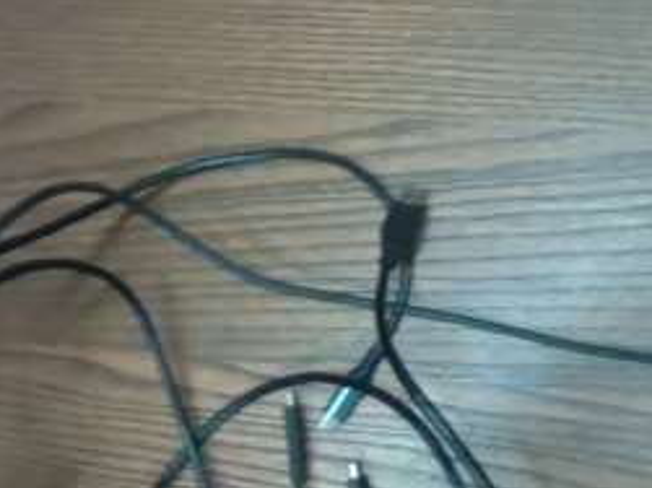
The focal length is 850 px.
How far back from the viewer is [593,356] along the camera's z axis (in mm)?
359

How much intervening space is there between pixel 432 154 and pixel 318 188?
56mm

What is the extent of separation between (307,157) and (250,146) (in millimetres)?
29

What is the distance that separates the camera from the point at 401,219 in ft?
1.29

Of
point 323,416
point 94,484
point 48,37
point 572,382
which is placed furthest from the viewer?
point 48,37

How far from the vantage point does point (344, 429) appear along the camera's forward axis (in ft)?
1.26

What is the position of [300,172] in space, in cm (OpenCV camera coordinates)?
(-1.0, -3.3, 40.9)

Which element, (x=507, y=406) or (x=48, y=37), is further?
(x=48, y=37)

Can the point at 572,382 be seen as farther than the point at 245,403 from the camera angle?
No

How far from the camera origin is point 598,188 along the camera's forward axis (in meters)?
0.37

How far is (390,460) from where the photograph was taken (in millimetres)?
377

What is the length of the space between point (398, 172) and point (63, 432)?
199mm

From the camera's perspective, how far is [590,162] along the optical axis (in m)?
0.37

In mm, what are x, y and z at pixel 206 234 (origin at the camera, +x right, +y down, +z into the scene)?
(-54, -4, 417)

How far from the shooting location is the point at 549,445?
35.8 cm

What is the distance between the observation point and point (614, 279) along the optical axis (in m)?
0.36

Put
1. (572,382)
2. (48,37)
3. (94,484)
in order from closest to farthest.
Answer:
1. (572,382)
2. (94,484)
3. (48,37)

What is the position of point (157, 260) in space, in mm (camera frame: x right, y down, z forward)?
(-77, 9, 421)

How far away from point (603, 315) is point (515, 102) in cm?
10.7

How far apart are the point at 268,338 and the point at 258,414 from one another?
0.114 feet

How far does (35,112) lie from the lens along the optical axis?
1.478 ft

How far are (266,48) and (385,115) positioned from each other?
0.225 ft

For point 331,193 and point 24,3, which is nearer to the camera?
point 331,193
